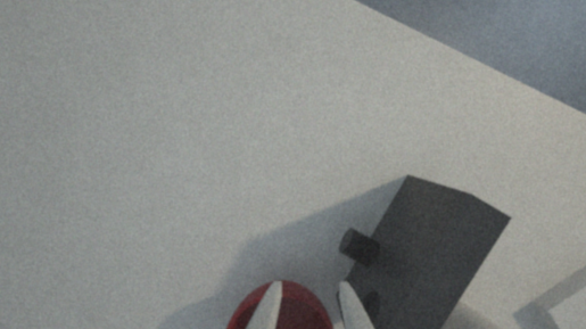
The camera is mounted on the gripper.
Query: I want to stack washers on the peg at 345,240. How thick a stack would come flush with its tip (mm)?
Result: 30
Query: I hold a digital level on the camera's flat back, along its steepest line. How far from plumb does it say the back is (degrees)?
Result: 86
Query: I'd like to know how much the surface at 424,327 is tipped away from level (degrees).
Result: 0
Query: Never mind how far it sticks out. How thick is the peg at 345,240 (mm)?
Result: 26
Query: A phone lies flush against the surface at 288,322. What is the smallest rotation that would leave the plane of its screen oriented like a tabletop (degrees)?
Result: 0
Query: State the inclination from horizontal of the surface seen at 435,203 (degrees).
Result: 90
